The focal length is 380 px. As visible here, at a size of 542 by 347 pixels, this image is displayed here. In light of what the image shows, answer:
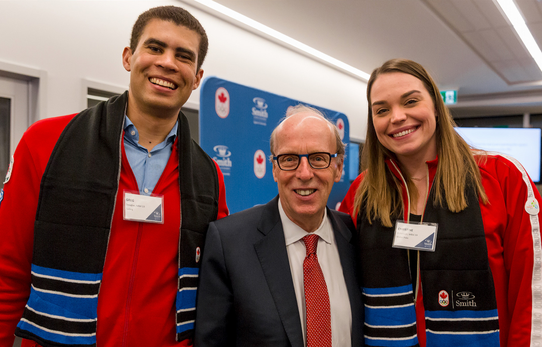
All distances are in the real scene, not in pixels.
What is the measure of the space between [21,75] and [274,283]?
10.6 ft

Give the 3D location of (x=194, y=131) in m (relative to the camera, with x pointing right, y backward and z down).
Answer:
(-0.99, -4.89, -0.54)

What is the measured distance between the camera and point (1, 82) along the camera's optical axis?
334 centimetres

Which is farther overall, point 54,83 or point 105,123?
point 54,83

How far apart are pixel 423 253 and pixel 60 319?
1389 mm

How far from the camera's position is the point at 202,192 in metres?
1.63

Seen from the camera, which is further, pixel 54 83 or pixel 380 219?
pixel 54 83

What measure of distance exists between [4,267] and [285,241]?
39.9 inches

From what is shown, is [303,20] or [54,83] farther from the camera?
[303,20]

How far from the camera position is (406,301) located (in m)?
1.57

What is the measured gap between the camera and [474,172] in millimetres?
1639

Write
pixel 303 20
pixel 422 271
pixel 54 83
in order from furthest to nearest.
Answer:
1. pixel 303 20
2. pixel 54 83
3. pixel 422 271

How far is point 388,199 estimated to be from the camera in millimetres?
1750

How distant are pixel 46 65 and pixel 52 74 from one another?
0.28ft

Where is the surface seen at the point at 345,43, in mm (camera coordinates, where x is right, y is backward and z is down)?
(1174, -5984, -2036)

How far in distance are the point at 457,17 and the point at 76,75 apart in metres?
4.61

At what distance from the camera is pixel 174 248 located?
1490 millimetres

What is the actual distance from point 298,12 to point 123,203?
413 centimetres

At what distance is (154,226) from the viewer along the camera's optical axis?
146 cm

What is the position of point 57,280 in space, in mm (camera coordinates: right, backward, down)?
(-730, -1301, 365)

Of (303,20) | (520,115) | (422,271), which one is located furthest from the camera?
(520,115)

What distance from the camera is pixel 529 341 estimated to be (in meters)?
1.44

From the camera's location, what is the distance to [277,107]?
11.7ft
